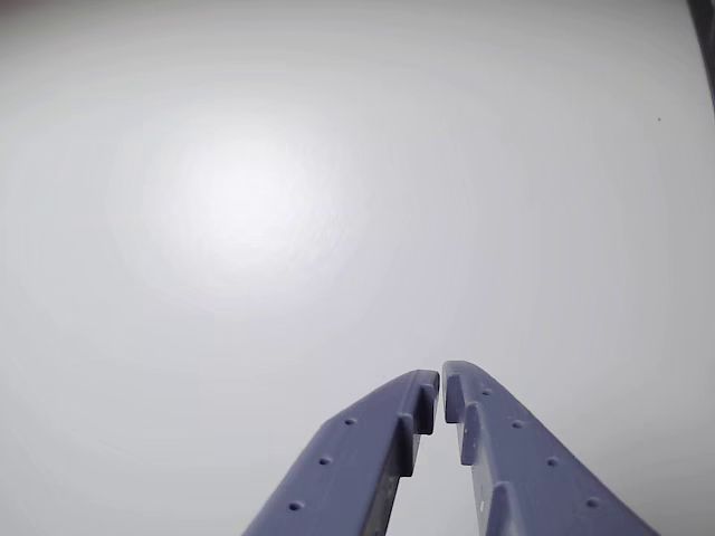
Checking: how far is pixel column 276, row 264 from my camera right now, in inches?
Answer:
11.6 inches.
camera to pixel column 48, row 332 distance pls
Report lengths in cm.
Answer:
28.9 centimetres.
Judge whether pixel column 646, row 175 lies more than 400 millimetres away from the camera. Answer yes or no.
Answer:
No.
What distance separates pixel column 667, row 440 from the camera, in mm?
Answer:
283 millimetres.
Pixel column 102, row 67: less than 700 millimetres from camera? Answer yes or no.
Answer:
Yes.
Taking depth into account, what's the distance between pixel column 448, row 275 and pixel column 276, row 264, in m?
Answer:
0.083 metres.
